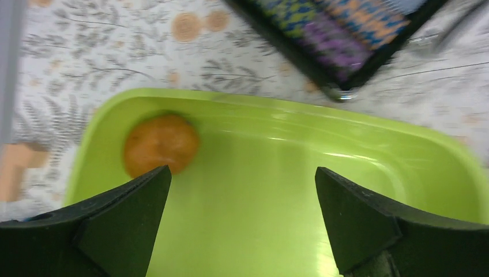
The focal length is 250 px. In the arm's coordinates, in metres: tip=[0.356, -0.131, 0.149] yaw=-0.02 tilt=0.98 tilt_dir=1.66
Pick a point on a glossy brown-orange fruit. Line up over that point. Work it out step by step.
Glossy brown-orange fruit: pixel (164, 141)
Where the gripper would land: (262, 169)
Offset right in the image ≈ -0.095 m
Offset up in the image ≈ 0.028 m
Image right, in the arm's axes = (cos(yaw), sin(yaw)) = (cos(-0.02), sin(-0.02)) = (1.000, -0.020)
Image up, in the arm's axes = (-sin(yaw), cos(yaw)) = (0.020, 1.000)
Move = offset right × image right + offset up × image up = -0.095 × (1.000, -0.020) + 0.028 × (0.020, 1.000) = (-0.094, 0.030) m
Goal = tip + move = (0.356, -0.131) + (-0.094, 0.030) = (0.262, -0.101) m
Length of the move = √((-0.094)² + 0.030²) = 0.099 m
Already lined up (within 0.02 m)? 0.099 ≥ 0.02, so no
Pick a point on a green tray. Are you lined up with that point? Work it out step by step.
Green tray: pixel (241, 227)
Where the gripper would land: (262, 169)
Offset right in the image ≈ -0.025 m
Offset up in the image ≈ -0.066 m
Image right, in the arm's axes = (cos(yaw), sin(yaw)) = (cos(-0.02), sin(-0.02)) = (1.000, -0.020)
Image up, in the arm's axes = (-sin(yaw), cos(yaw)) = (0.020, 1.000)
Move = offset right × image right + offset up × image up = -0.025 × (1.000, -0.020) + (-0.066) × (0.020, 1.000) = (-0.026, -0.066) m
Goal = tip + move = (0.356, -0.131) + (-0.026, -0.066) = (0.330, -0.197) m
Length of the move = √((-0.026)² + (-0.066)²) = 0.071 m
Lined up (within 0.02 m)? 0.071 ≥ 0.02, so no
